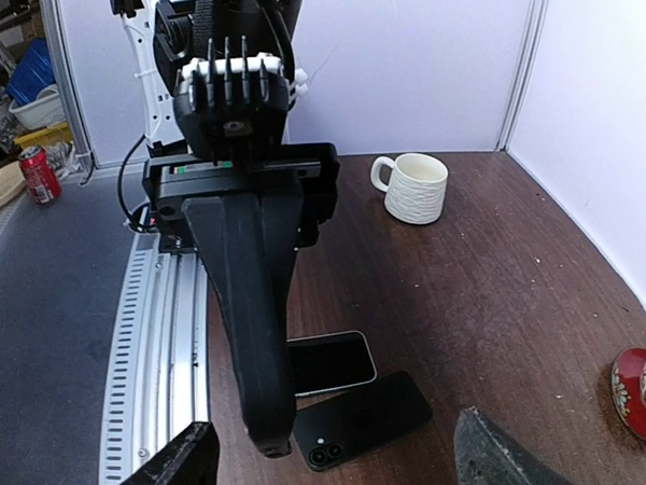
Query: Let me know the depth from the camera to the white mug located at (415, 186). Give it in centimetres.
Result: 55.5 cm
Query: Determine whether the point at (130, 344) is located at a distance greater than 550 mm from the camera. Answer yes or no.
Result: no
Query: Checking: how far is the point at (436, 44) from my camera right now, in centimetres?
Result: 67.5 cm
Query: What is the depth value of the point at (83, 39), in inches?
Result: 20.4 in
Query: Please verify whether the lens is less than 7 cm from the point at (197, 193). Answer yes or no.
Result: no
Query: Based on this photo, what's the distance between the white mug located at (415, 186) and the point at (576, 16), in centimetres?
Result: 55.3 cm
